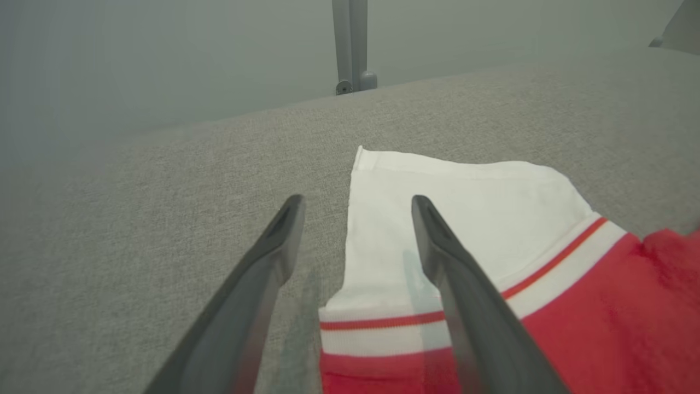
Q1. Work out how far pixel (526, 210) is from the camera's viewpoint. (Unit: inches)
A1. Roughly 6.0 inches

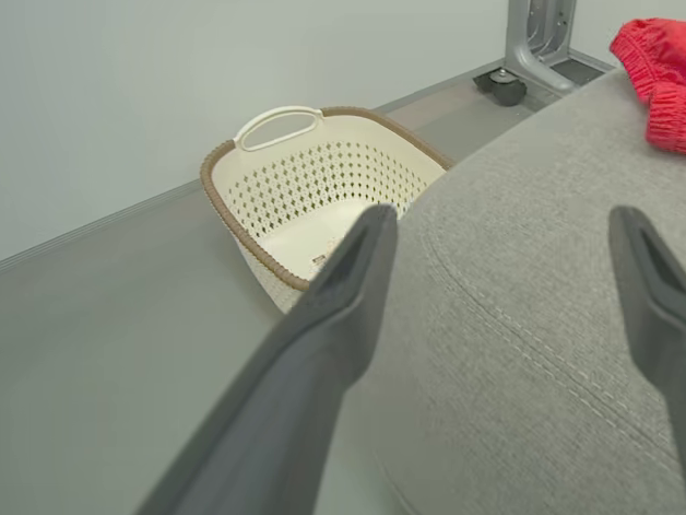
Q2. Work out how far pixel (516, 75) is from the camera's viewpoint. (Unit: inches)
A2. Roughly 35.8 inches

